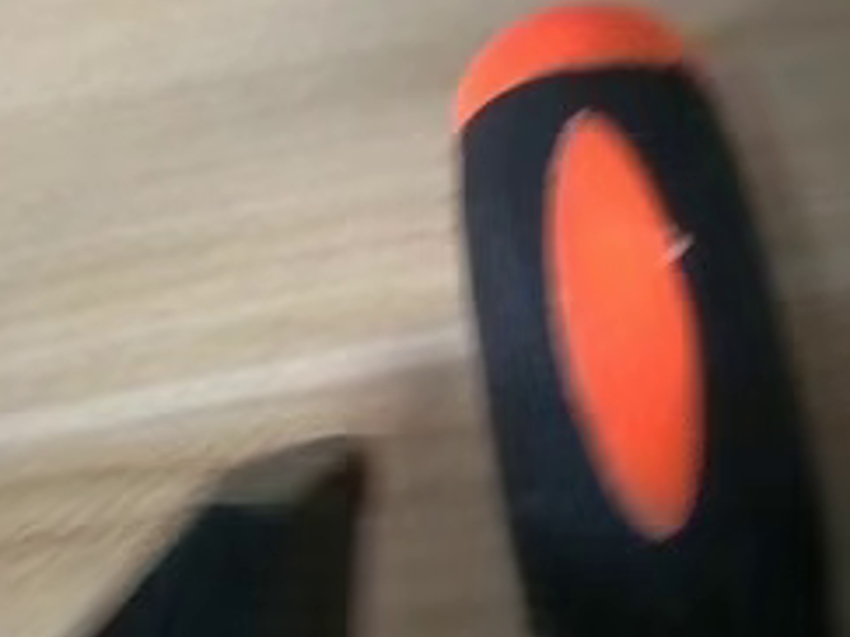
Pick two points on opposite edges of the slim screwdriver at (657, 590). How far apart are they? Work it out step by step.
True size: about 2.2 cm
Opposite edges: (531, 616), (822, 556)
Size in the image = sqrt((822 - 531)^2 + (616 - 556)^2) = 297 px
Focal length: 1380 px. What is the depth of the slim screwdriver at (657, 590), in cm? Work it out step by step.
Depth = focal length * true size / size in the image = 1380 * 2.2 / 297 = 10.2 cm
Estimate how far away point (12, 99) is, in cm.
14.4
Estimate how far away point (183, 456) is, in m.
0.13
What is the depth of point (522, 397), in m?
0.10
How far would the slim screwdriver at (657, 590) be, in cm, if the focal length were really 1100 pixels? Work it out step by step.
Depth = focal length * true size / size in the image = 1100 * 2.2 / 297 = 8.1 cm
